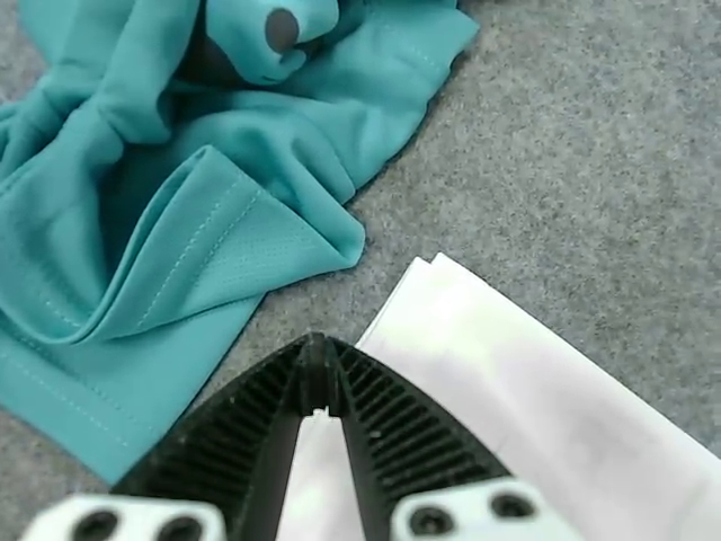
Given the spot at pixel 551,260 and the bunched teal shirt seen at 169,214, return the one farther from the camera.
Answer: It would be the spot at pixel 551,260.
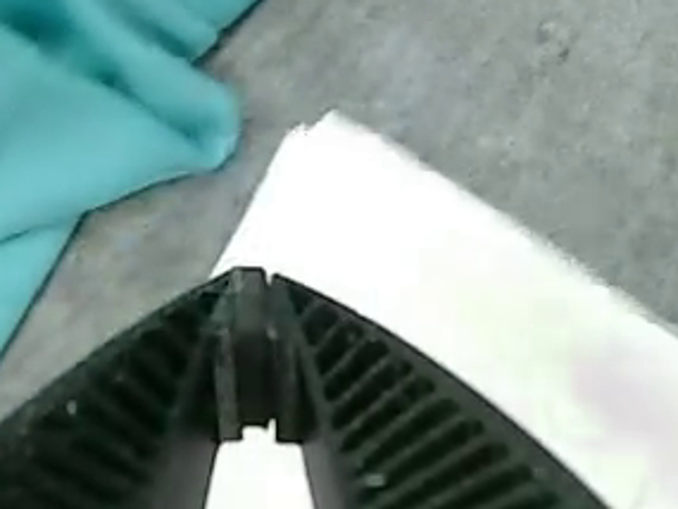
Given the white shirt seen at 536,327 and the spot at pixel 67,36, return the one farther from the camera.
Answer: It would be the white shirt seen at 536,327.
